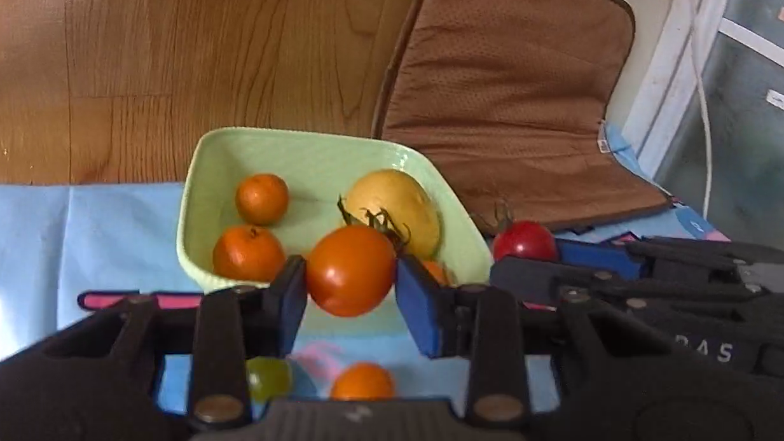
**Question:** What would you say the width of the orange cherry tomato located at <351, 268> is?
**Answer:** My estimate is 2.6 cm.

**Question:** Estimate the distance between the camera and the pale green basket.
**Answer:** The pale green basket sits about 36.4 cm away.

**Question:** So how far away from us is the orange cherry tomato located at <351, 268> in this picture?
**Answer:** Close to 13.5 cm.

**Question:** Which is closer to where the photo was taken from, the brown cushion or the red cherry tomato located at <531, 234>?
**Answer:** Looks like the red cherry tomato.

